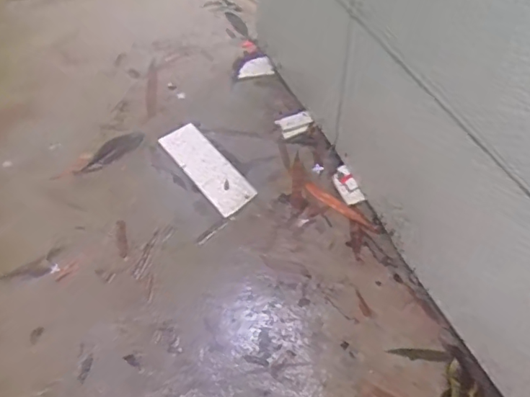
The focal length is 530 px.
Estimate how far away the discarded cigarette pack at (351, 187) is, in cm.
94.4
